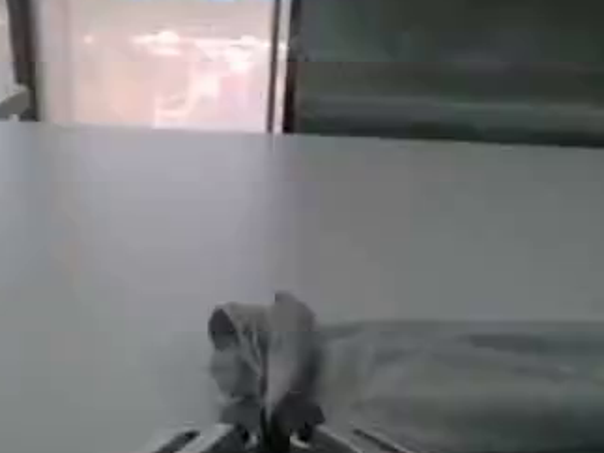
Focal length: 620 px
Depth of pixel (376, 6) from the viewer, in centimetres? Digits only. 147.3
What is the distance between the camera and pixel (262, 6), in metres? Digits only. 1.641
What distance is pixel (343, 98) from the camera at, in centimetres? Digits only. 115.9
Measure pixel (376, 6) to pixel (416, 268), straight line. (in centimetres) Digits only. 123.4
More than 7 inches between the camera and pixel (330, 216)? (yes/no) Yes
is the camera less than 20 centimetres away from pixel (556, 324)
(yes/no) No
